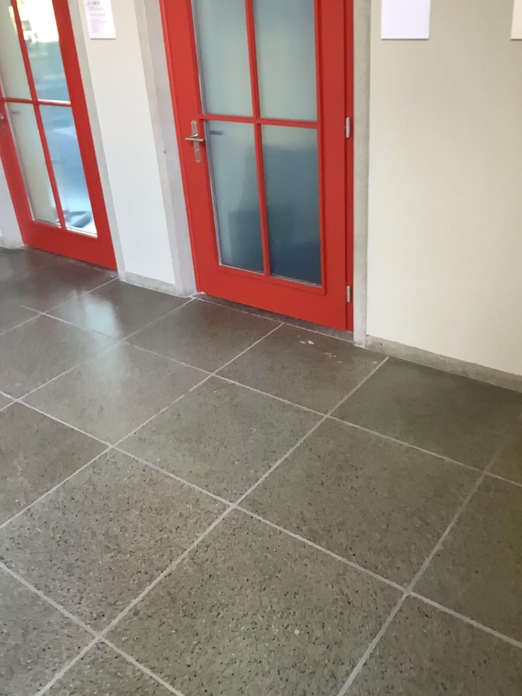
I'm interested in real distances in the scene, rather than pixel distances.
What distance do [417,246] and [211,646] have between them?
6.40 ft

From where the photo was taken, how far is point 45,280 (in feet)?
15.2

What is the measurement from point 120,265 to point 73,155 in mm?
779

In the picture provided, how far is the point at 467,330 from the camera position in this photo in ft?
10.3

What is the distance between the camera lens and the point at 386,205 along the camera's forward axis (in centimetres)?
312

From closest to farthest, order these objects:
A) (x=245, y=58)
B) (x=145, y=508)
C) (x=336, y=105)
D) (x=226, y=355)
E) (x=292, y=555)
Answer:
1. (x=292, y=555)
2. (x=145, y=508)
3. (x=336, y=105)
4. (x=226, y=355)
5. (x=245, y=58)

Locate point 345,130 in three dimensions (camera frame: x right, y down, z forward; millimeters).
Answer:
(401, -1032, 3139)

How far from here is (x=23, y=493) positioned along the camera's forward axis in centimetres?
272

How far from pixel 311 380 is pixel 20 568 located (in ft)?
5.10

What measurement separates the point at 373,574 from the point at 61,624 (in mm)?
1029

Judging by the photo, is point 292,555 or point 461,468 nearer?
point 292,555

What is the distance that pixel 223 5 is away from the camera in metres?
4.30

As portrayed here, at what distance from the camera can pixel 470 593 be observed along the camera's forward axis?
2156mm

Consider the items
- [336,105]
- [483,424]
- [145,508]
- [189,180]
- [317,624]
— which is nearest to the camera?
[317,624]

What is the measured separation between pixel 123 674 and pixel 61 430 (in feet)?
4.33

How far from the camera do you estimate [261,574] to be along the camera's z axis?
229cm

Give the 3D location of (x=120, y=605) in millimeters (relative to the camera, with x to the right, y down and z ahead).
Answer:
(-461, 845, 2220)

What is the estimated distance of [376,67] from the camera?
2.83 meters

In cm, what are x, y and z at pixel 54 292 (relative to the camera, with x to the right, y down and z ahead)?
(-137, -36, 444)

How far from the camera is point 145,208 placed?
162 inches

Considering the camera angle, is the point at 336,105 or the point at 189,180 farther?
the point at 189,180

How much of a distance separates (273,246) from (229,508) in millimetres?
1724

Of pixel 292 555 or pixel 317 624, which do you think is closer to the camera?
pixel 317 624
